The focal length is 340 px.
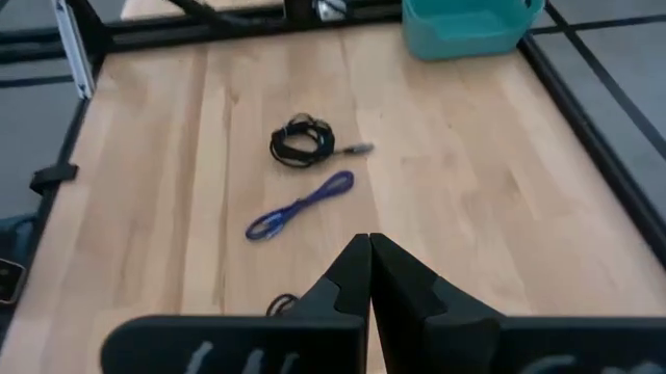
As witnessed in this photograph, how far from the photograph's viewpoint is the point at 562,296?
0.359m

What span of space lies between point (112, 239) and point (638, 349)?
0.487 metres

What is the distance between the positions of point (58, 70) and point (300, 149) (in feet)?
1.616

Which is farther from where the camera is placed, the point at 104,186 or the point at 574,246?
the point at 104,186

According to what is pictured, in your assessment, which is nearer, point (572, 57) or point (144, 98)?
point (144, 98)

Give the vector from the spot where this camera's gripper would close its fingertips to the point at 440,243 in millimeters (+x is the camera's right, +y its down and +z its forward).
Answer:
(112, 44, 286)

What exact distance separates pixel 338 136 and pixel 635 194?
37.5 cm

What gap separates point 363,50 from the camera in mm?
581

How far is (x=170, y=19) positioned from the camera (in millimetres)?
615

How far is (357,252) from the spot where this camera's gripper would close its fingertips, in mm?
21

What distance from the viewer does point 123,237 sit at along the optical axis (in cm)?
41.4

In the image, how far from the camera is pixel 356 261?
0.083 m

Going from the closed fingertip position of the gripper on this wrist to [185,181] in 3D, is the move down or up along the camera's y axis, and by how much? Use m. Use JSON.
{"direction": "up", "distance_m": 0.030}

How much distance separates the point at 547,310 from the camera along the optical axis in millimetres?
353

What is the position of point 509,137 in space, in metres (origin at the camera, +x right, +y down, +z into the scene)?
(0.243, -0.073, 0.473)

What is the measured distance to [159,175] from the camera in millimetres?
461

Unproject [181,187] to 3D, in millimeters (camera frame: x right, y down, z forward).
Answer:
(-204, -3, 448)

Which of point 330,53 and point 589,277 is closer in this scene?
point 589,277

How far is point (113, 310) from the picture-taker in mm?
369

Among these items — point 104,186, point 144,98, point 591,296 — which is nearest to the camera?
point 591,296

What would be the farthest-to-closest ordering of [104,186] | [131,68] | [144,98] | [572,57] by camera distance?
[572,57] → [131,68] → [144,98] → [104,186]

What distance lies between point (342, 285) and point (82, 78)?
2.158 ft

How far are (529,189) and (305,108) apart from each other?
32.8cm

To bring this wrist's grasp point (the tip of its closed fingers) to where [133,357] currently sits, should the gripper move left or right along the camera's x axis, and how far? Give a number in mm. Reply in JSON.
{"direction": "left", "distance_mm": 33}

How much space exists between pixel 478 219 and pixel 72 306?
475mm

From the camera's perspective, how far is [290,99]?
52.7 centimetres

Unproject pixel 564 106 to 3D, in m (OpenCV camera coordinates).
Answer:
(0.331, -0.121, 0.487)
